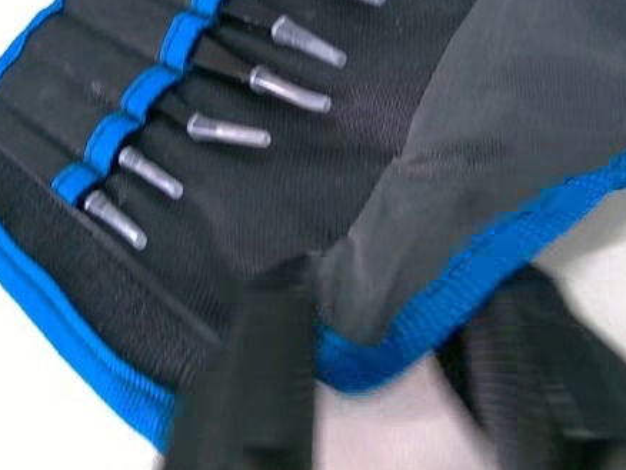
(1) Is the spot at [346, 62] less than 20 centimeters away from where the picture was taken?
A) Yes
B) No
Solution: A)
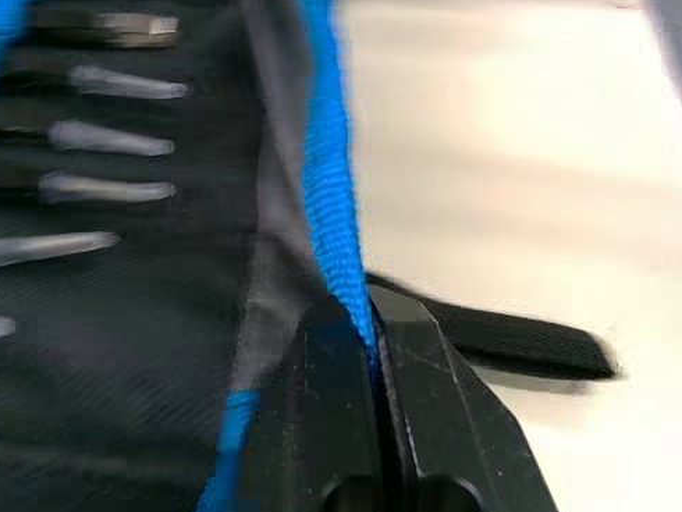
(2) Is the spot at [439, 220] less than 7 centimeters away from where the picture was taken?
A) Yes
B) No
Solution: B)
